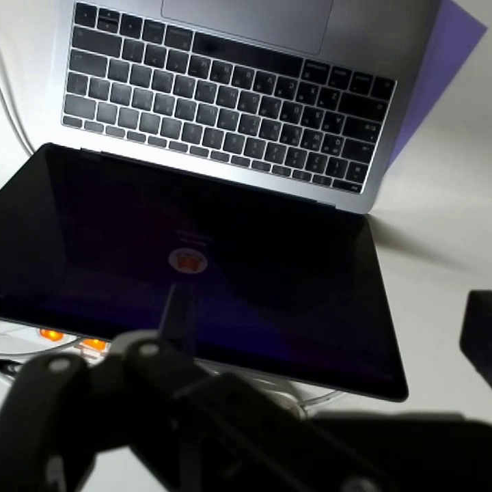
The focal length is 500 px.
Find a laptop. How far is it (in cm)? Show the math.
Location: (240, 91)
Endpoints: (49, 106), (406, 106)
Apparent span = 406 - 49 = 357 px
Actual span ~ 31.7 cm
Distance from the camera = focal length * actual span / apparent span = 500 * 31.7 / 357 = 44.4 cm
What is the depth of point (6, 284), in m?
0.308
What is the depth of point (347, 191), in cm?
46.5
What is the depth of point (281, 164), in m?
0.457
